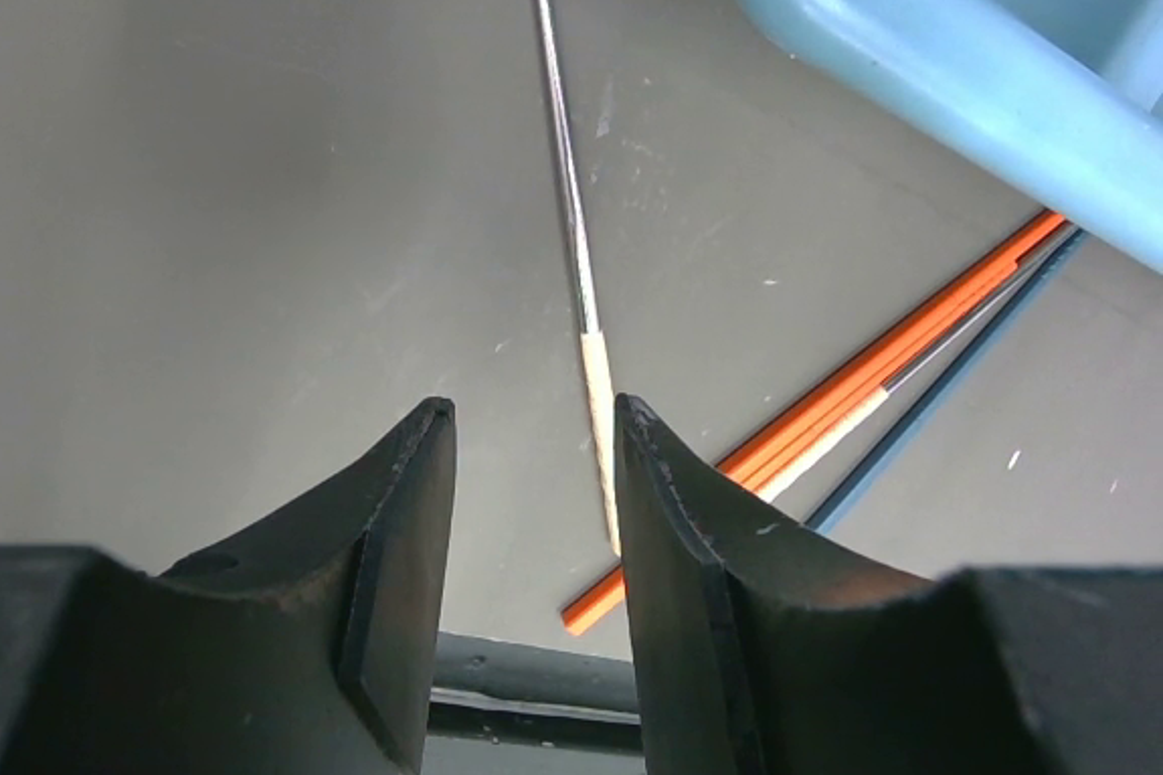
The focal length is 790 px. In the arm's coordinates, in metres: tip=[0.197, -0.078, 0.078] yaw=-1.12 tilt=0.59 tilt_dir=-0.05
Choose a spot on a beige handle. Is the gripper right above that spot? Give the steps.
Beige handle: pixel (593, 342)
Going straight down, the gripper lands at: (456, 299)
Error right in the picture ~ 0.039 m
Error up in the picture ~ -0.016 m
Picture right, in the arm's axes = (cos(yaw), sin(yaw)) = (cos(-1.12), sin(-1.12)) = (0.436, -0.900)
Picture up, in the arm's axes = (-sin(yaw), cos(yaw)) = (0.900, 0.436)
Move = error right * picture right + error up * picture up = 0.039 * (0.436, -0.900) + (-0.016) * (0.900, 0.436) = (0.003, -0.042) m
New position = tip + move = (0.197, -0.078) + (0.003, -0.042) = (0.200, -0.120) m
Length of the move = sqrt(0.003**2 + (-0.042)**2) = 0.042 m
Lined up (within 0.02 m)? 0.042 >= 0.02, so no
